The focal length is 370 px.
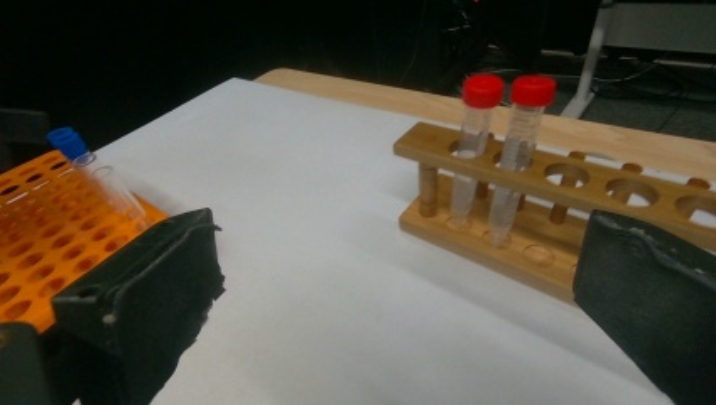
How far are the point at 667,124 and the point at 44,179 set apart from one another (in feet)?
5.957

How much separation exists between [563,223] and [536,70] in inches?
61.31

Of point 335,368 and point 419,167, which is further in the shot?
point 419,167

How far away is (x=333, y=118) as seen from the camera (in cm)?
46.9

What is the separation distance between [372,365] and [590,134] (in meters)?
0.351

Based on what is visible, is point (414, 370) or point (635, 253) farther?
point (414, 370)

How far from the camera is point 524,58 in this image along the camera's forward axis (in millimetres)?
1625

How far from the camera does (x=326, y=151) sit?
41.5 centimetres

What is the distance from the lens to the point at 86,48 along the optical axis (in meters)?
0.912

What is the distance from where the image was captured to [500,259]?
0.253 meters

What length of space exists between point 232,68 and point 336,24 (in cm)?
49.0

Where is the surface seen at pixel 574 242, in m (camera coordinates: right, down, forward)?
(0.151, 0.028, 0.253)

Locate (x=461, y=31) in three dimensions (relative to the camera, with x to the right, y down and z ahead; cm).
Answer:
(49.9, -81.5, 174.5)

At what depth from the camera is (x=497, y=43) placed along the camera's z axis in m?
1.937

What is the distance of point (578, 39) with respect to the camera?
6.006ft

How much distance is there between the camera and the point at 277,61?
1.559 metres

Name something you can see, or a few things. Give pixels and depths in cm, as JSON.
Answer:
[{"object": "wooden rack", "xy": [541, 220], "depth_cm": 27.3}]

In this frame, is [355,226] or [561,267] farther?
[355,226]
